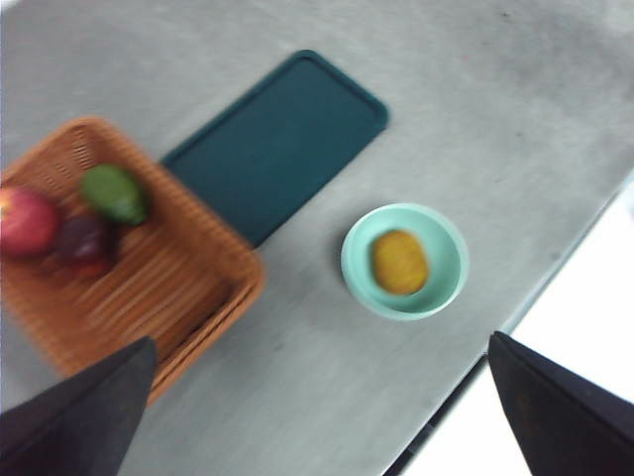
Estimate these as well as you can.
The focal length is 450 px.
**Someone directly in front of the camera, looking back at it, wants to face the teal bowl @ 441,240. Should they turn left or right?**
left

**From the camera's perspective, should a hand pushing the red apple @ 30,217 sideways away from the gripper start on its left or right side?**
right

